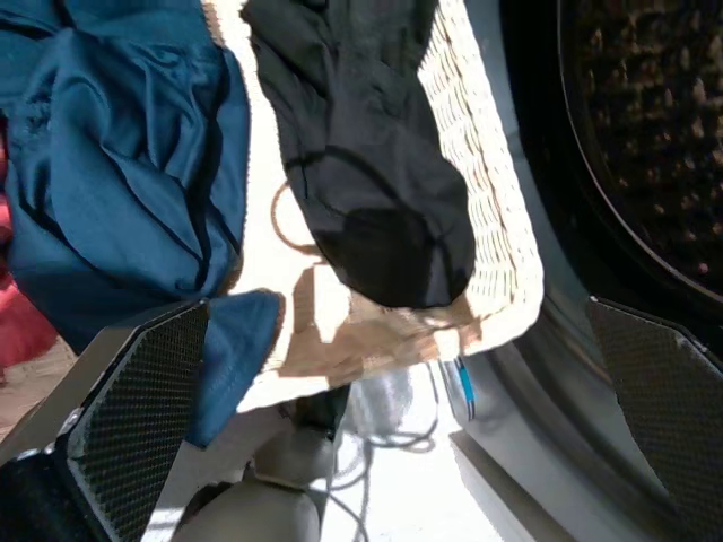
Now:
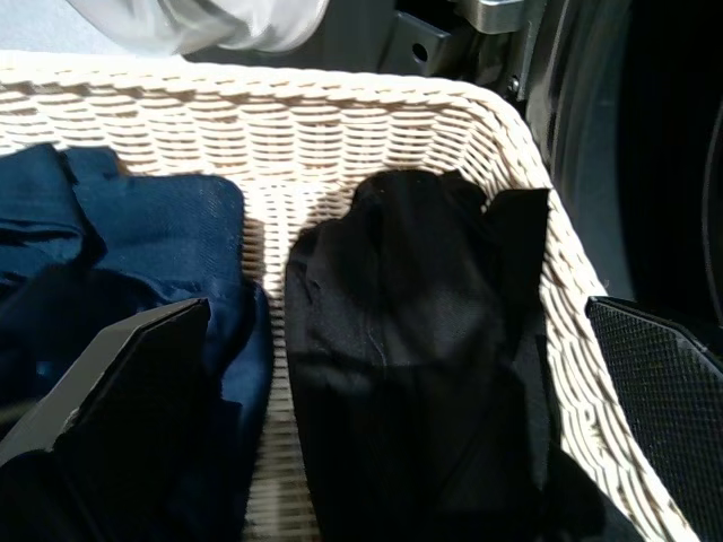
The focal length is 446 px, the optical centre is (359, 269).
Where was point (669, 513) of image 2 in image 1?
[494, 173]
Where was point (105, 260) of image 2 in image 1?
[102, 30]
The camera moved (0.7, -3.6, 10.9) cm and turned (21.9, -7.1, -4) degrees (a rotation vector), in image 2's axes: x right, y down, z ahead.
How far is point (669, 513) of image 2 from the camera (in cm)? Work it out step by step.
In image 1: (494, 173)
Lens distortion: small
With the camera's turn undone = (494, 173) rotated by (-21.9, 7.1, 4) degrees = (557, 357)
Shift in y = 357 − 513 = -156 px
Pixels from centre = 357 − 269 = 88 px
Depth = (focal length × move down − pixels from centre × move ahead) ÷ shift = (446 × (-3.6) − 88 × 10.9) ÷ (-156) = (-1605.6 − 959.2) ÷ (-156) = -2564.8 ÷ (-156) = 16.4 cm
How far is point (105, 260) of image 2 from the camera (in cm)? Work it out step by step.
In image 1: (102, 30)
Lens distortion: small
With the camera's turn undone = (102, 30) rotated by (-21.9, 7.1, 4) degrees = (204, 215)
Shift in x = 204 − 105 = 99 px
Pixels from centre = 204 − 359 = -155 px
Depth = (focal length × move right − pixels from centre × move ahead) ÷ shift = (446 × 0.7 − (-155) × 10.9) ÷ 99 = (312.2 − (-1689.5)) ÷ 99 = 2001.7 ÷ 99 = 20.2 cm
